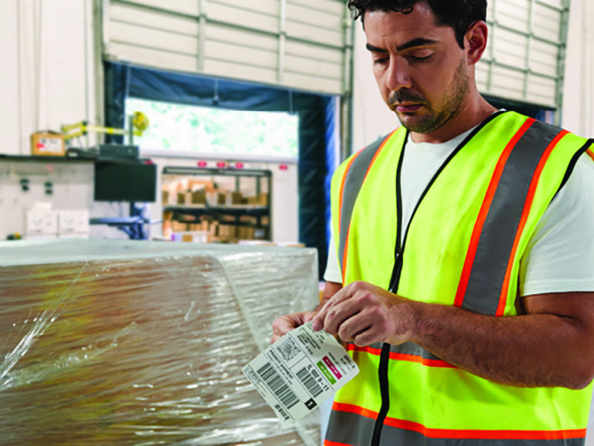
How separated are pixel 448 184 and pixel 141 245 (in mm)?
1450

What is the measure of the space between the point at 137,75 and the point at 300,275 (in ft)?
13.6

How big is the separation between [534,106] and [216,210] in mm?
5680

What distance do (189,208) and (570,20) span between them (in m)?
7.15

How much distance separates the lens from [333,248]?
1203 mm

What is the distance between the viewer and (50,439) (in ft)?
4.99

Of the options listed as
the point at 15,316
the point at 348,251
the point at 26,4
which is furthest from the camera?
the point at 26,4

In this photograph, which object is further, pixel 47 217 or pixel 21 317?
pixel 47 217

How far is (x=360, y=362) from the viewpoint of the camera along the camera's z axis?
1027mm

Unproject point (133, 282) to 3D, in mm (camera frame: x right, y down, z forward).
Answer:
(-518, 190, 1645)

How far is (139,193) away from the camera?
4640mm

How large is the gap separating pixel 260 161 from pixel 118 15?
8.42 ft

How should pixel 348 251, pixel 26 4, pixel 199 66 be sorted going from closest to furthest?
1. pixel 348 251
2. pixel 26 4
3. pixel 199 66

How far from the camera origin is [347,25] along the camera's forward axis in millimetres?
6331

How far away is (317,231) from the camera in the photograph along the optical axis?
22.0ft

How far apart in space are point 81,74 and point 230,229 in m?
2.89

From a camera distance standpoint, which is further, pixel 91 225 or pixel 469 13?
pixel 91 225

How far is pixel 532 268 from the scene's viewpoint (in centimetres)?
81

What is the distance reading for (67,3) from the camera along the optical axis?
4.53 meters

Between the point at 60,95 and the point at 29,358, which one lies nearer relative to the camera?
the point at 29,358

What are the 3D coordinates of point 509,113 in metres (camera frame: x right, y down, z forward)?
(0.43, -0.22, 1.00)

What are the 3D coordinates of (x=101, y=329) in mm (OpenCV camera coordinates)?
(-597, 327, 1593)

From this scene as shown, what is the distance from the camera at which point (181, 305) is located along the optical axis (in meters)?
1.74
